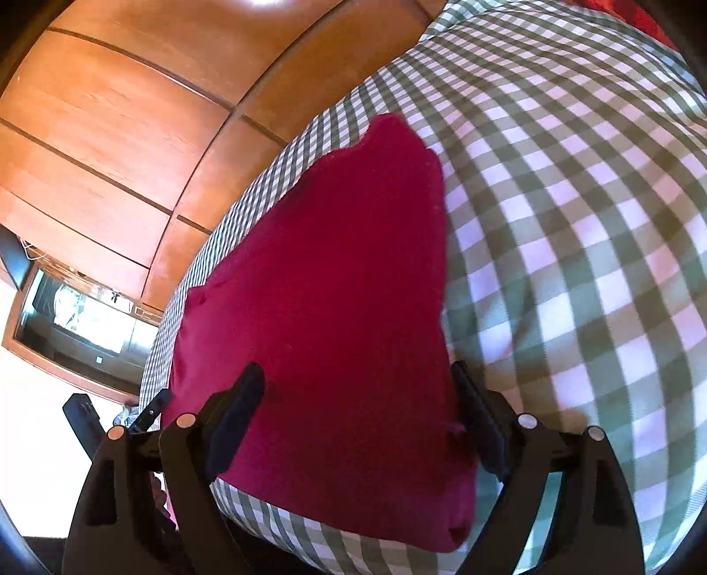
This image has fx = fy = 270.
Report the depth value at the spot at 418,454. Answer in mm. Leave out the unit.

98

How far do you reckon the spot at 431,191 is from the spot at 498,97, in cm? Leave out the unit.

11.0

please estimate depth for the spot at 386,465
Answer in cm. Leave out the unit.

10.2

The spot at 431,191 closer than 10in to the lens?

yes

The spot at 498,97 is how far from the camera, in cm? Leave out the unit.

14.6

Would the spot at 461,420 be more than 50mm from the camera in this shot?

yes

